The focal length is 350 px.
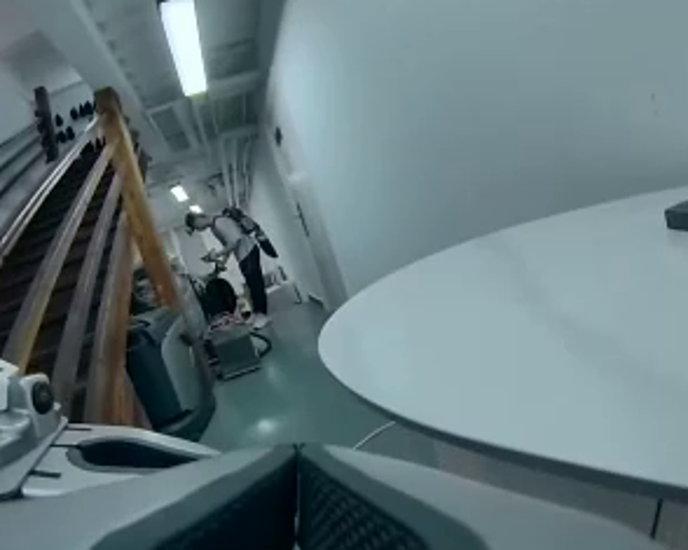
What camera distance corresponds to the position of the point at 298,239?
3.80m

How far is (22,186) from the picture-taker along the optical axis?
2.81m

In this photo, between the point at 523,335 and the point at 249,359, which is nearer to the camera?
the point at 523,335

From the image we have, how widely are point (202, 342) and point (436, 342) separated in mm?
2608

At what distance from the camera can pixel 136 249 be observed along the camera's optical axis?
2278 mm

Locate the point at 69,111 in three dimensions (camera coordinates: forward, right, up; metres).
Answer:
(4.802, -4.748, 2.895)

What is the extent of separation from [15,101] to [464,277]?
5.22m

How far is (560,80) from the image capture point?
62.0cm

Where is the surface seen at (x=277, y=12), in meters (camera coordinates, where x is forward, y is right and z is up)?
(1.917, -0.391, 1.666)

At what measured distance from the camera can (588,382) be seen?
0.15 metres

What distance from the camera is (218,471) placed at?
90 millimetres

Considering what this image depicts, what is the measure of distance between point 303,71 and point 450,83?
1.32m

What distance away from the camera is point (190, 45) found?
1.89 m

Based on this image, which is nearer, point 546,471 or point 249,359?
point 546,471

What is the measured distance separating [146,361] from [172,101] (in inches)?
95.18

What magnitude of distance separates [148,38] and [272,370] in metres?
2.60

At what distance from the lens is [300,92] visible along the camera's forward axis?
2.10 meters

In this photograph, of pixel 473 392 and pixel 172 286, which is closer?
pixel 473 392

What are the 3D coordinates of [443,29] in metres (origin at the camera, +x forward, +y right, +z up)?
(0.848, 0.284, 0.667)

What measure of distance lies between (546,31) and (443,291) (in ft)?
2.07

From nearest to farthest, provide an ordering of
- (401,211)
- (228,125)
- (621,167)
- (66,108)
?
(621,167), (401,211), (228,125), (66,108)

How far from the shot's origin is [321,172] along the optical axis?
232.0 cm

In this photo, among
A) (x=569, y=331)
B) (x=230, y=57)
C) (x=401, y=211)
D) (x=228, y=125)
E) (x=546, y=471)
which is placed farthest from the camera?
(x=228, y=125)
